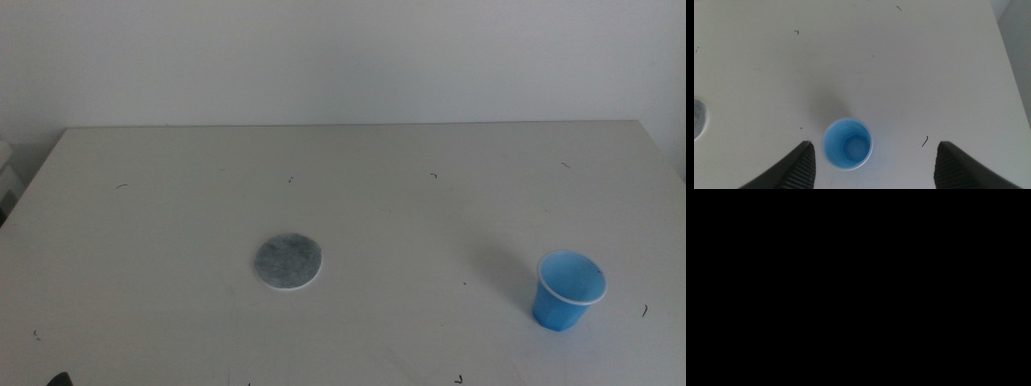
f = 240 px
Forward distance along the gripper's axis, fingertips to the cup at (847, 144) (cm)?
23.7 cm
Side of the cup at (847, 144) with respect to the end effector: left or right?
Left
